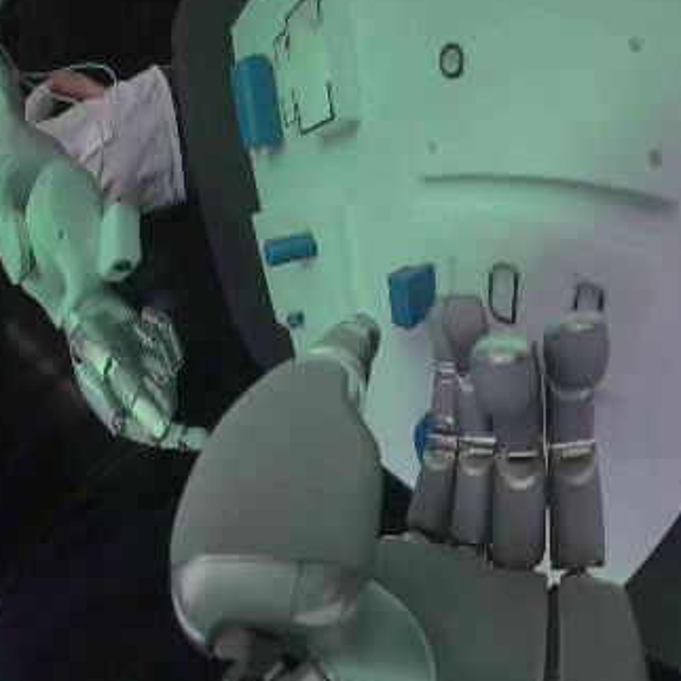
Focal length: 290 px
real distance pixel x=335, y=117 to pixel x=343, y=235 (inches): 3
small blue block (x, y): x=411, y=292
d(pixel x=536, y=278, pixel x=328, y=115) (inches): 5
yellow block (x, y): Not found.
